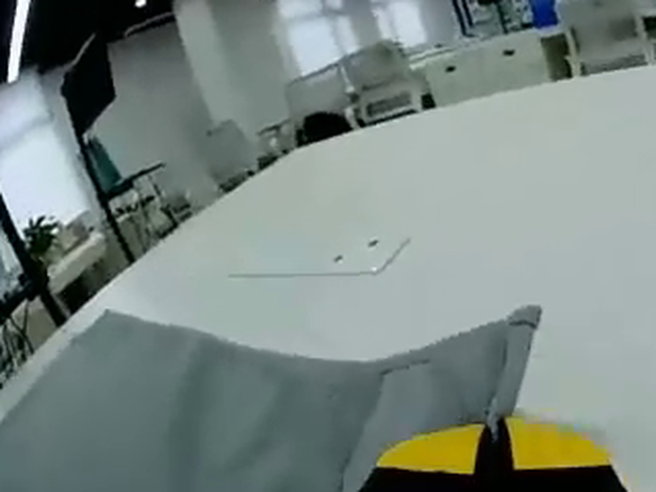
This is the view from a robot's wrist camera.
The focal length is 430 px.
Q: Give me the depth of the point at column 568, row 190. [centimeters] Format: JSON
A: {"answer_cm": 31.1}
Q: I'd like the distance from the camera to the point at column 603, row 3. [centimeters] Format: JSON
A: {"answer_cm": 173.5}
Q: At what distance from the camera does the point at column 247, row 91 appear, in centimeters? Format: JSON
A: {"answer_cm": 434.1}
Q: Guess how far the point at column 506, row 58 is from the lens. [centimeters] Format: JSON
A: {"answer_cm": 221.3}
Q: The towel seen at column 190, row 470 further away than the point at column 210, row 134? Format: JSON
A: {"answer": false}
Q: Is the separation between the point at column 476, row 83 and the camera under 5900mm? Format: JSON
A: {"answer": true}
